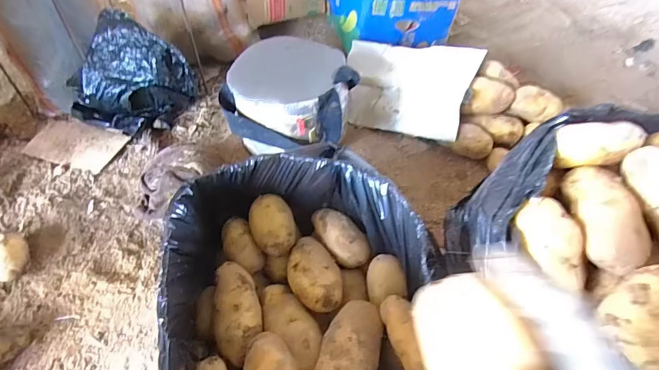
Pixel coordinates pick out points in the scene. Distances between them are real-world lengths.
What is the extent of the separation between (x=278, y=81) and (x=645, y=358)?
690 mm

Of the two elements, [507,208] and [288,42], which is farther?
[288,42]

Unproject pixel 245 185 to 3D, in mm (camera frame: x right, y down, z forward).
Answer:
(-128, 0, 583)

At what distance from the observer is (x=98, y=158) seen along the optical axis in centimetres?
90.7

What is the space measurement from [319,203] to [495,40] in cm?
97.3

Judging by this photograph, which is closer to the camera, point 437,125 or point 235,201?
point 235,201

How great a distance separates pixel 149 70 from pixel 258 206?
0.493 meters

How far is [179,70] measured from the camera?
895 millimetres

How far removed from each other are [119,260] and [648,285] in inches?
31.96

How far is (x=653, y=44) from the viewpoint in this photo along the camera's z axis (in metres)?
1.233

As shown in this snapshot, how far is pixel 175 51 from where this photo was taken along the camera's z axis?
2.858 feet

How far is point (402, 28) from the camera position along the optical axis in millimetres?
1114

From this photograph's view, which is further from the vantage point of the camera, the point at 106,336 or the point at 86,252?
the point at 86,252

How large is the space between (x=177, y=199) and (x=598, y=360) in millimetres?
461

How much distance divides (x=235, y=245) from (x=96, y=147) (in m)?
0.576

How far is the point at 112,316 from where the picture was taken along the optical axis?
688 millimetres

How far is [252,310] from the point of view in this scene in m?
0.517

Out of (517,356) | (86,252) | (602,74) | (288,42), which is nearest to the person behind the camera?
(517,356)

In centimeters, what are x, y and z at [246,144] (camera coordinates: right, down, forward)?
(-19.9, -9.6, 92.1)

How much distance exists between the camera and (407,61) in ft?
3.247

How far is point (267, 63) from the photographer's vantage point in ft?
2.719

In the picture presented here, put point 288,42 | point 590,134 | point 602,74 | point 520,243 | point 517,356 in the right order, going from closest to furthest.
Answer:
1. point 517,356
2. point 520,243
3. point 590,134
4. point 288,42
5. point 602,74

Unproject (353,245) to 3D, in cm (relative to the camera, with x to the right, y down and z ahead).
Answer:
(3.5, 9.0, 58.7)
